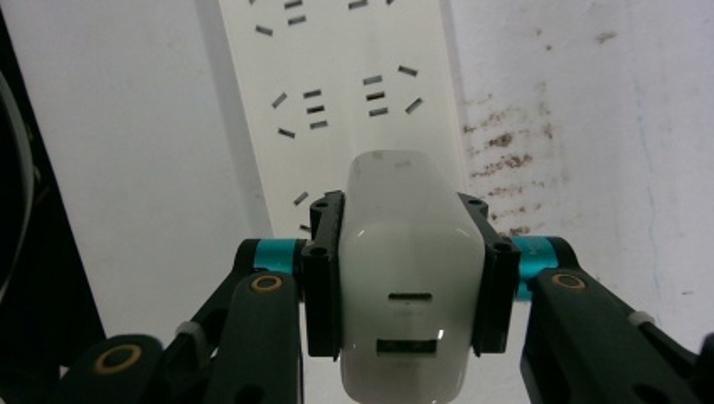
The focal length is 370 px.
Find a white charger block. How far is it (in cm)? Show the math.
Position in the image: (413, 253)
Edges: (341, 277), (480, 277)
Apparent span = 480 − 341 = 139 px
True span ≈ 2.9 cm
Distance from the camera = focal length × true span / apparent span = 370 × 2.9 / 139 = 7.7 cm
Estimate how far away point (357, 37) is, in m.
0.143
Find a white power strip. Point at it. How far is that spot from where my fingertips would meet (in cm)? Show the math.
Where the fingertips would meet: at (385, 222), depth ≈ 11.2 cm
White power strip: at (341, 61), depth ≈ 14.6 cm
Forward = object depth − fingertip depth = 14.6 − 11.2 = 3.4 cm
Right of the fingertips ≈ -1.5 cm
Down from the fingertips ≈ -6.2 cm
Straight-line distance = √(forward² + right² + down²) = √(3.4² + (-1.5)² + (-6.2)²) = 7.2 cm
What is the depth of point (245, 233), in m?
0.195
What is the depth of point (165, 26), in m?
0.182
